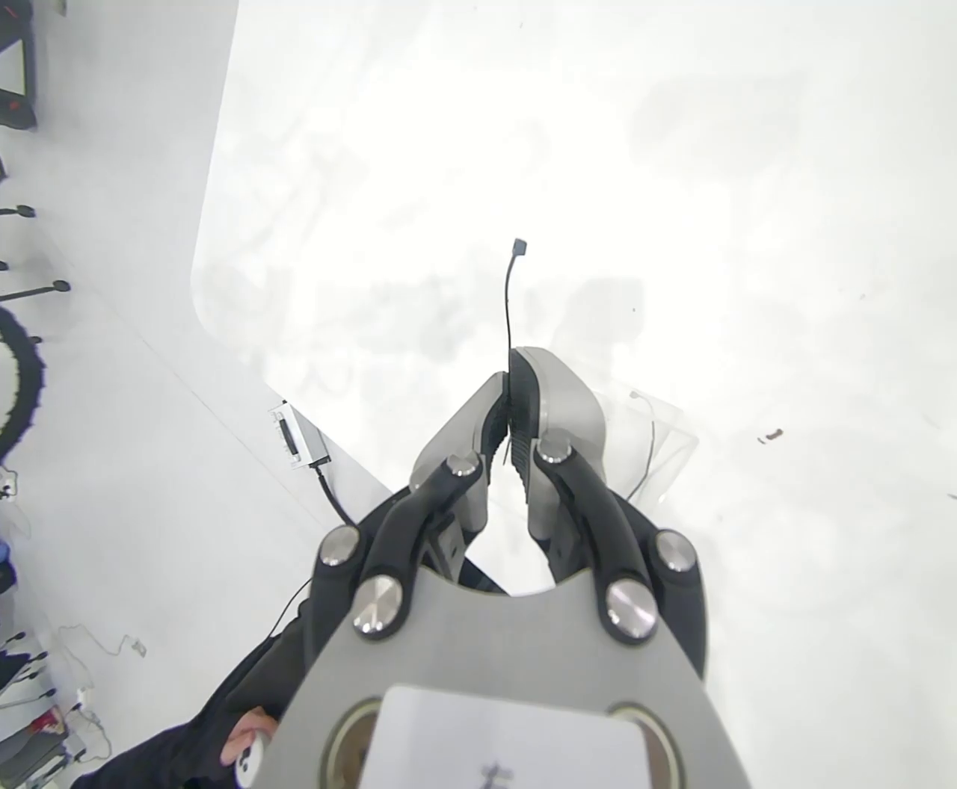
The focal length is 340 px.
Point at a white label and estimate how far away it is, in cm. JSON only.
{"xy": [430, 738], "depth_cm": 4.5}
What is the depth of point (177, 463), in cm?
164.9
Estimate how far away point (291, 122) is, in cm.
25.9
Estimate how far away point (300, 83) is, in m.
0.250
